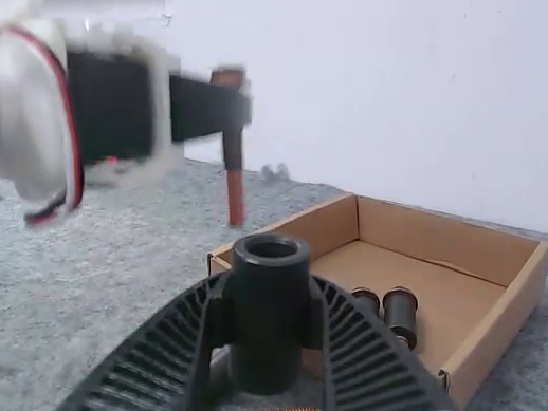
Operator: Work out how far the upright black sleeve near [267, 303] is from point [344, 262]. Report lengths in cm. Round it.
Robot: 24 cm
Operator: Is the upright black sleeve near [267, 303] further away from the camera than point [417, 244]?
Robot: no
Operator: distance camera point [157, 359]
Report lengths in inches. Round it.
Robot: 4 in
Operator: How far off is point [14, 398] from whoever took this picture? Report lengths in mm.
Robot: 234 mm
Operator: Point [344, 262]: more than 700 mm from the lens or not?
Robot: no
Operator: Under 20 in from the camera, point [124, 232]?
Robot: yes
